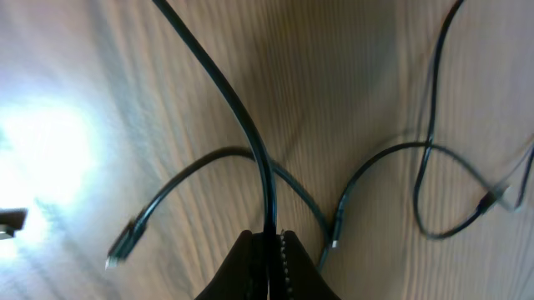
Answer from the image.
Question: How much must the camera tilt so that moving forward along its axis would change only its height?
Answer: 26 degrees

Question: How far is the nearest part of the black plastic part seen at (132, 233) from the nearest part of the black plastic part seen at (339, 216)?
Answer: 14.4 centimetres

